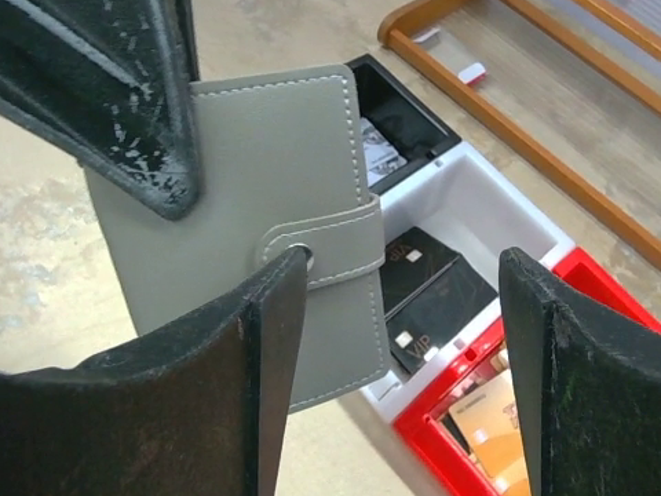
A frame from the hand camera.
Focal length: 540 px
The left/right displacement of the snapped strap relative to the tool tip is 1 inch to the left.
